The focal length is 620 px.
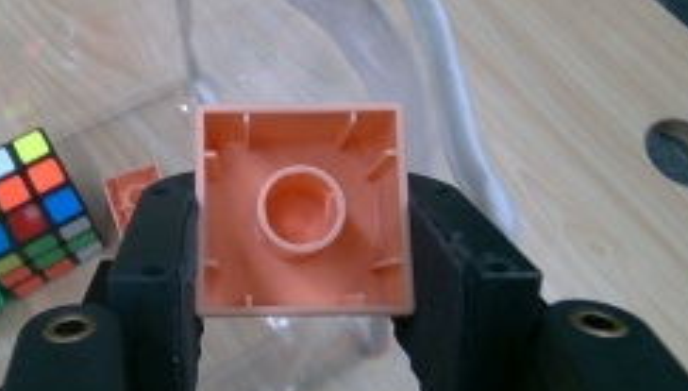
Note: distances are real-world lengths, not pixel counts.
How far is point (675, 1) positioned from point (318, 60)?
127.1 cm

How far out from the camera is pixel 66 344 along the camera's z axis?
0.207 ft

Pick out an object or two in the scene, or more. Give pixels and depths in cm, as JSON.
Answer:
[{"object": "orange brick", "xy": [304, 211], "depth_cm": 10.2}]

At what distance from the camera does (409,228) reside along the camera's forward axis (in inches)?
3.81

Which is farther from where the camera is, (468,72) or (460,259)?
(468,72)

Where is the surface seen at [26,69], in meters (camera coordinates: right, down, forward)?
(-0.201, -0.080, 0.361)

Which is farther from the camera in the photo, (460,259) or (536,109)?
(536,109)

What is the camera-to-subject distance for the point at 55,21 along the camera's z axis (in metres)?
0.379

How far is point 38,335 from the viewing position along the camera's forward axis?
0.210 ft

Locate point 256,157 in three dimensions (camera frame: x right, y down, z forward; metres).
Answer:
(-0.015, -0.007, 0.105)

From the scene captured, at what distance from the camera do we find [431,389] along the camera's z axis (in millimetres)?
88

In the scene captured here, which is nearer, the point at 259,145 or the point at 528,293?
the point at 528,293

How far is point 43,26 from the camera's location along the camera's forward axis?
1.233 feet

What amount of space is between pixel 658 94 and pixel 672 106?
1.1cm

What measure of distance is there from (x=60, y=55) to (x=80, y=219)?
149 millimetres

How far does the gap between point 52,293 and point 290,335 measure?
13.0 cm

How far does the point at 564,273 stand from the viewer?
376 millimetres

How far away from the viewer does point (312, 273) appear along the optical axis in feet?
0.322
